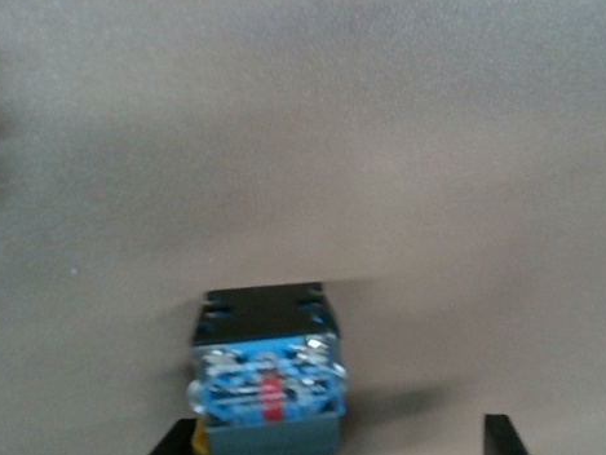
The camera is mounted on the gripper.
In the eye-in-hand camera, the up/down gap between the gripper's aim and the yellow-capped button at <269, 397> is 2.8 centimeters up.
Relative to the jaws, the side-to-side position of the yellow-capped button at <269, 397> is 1.6 centimeters to the left.
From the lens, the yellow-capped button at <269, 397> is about 12.1 centimeters away.
